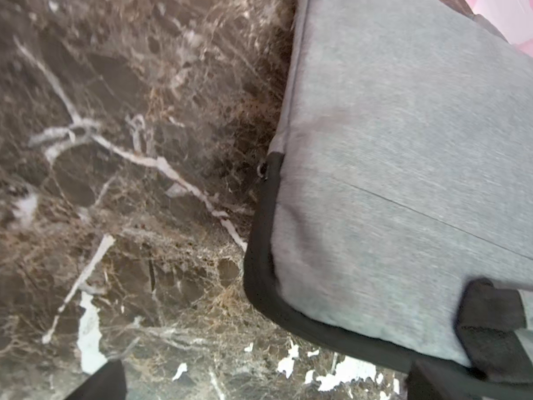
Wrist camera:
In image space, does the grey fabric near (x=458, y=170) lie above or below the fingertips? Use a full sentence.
The grey fabric near (x=458, y=170) appears above the fingertips in the shot.

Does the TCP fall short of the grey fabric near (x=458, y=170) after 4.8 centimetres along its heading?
yes

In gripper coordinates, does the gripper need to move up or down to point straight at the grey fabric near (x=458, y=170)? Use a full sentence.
For pointing at the grey fabric near (x=458, y=170), the required vertical shift in the gripper's own frame is up.

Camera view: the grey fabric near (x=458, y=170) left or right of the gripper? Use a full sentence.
To center on the grey fabric near (x=458, y=170), the arm must translate right.

